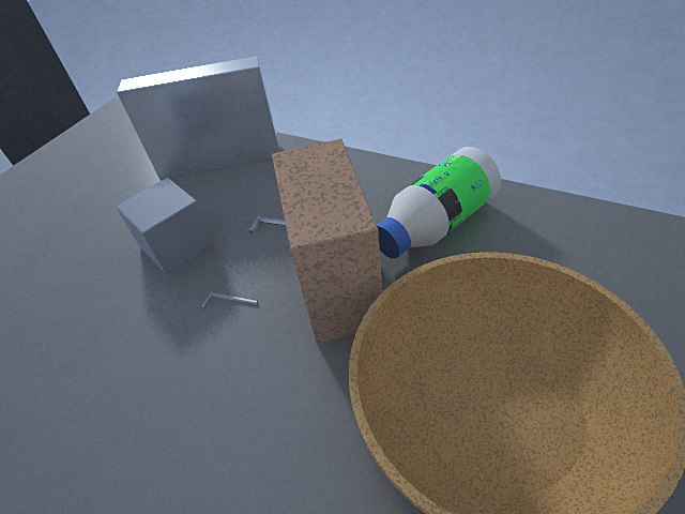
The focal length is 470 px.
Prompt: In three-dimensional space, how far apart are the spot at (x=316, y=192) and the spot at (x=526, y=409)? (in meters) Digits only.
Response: 0.185

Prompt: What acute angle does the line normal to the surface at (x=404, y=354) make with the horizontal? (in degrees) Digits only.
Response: 49

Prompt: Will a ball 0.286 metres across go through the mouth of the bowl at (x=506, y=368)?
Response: no

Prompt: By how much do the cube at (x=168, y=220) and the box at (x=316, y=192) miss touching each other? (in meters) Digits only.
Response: 0.076

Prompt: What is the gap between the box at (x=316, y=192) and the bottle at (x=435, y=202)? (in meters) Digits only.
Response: 0.010

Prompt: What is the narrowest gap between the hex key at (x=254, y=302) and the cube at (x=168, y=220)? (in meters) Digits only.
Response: 0.047

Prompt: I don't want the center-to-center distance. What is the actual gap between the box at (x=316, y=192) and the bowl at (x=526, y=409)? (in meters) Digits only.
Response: 0.006

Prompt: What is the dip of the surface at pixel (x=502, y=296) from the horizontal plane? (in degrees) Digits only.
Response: 52

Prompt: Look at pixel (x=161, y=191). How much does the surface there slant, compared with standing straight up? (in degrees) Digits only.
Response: 90

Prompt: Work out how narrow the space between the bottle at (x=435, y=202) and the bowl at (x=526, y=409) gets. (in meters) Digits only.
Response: 0.043

